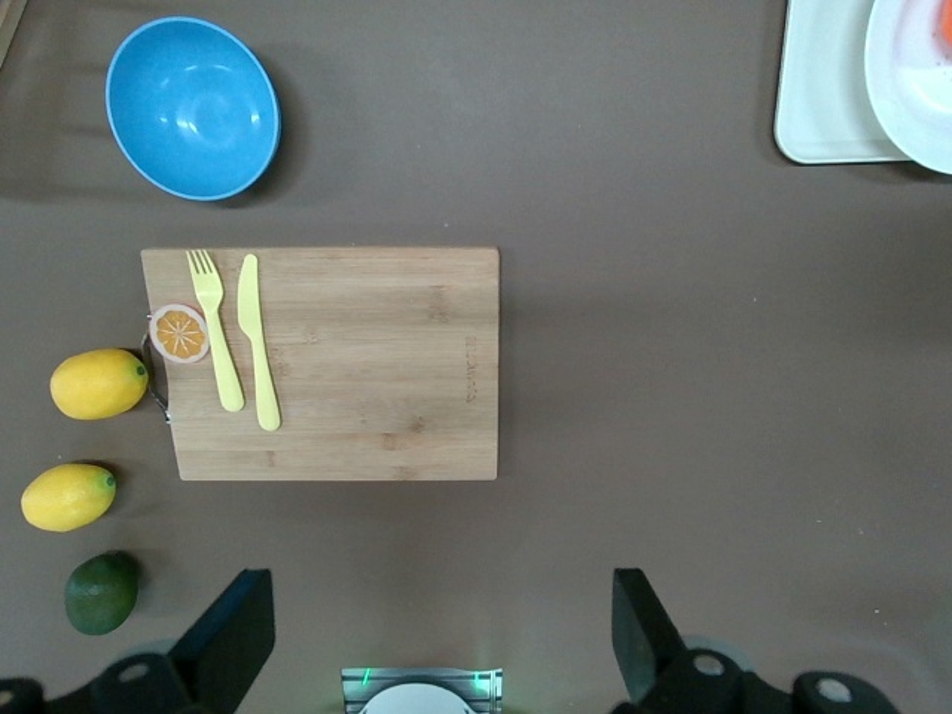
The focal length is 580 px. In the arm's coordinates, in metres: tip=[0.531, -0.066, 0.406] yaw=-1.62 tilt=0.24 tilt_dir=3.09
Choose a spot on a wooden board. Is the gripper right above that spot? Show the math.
Wooden board: pixel (381, 335)
Where the gripper would land: (468, 290)
Gap right in the image ≈ -0.084 m
Gap up in the image ≈ -0.040 m
Image right, in the arm's axes = (cos(yaw), sin(yaw)) = (cos(-1.62), sin(-1.62)) = (-0.049, -0.999)
Image up, in the arm's axes = (-sin(yaw), cos(yaw)) = (0.999, -0.049)
Move = gap right × image right + gap up × image up = -0.084 × (-0.049, -0.999) + (-0.040) × (0.999, -0.049) = (-0.036, 0.086) m
New position = tip + move = (0.531, -0.066) + (-0.036, 0.086) = (0.495, 0.020) m
Distance to move = √((-0.036)² + 0.086²) = 0.093 m
Lined up (within 0.02 m)? 0.093 ≥ 0.02, so no
